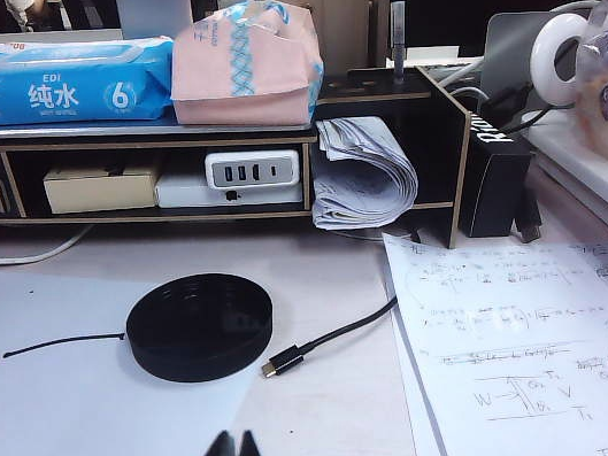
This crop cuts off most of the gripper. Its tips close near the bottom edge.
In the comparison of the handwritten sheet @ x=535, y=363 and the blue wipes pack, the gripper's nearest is the handwritten sheet.
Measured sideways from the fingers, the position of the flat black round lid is 0.058 m to the left.
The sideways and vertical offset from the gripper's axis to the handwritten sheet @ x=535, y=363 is 0.161 m to the right and 0.161 m down.
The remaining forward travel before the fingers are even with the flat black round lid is 0.215 m.
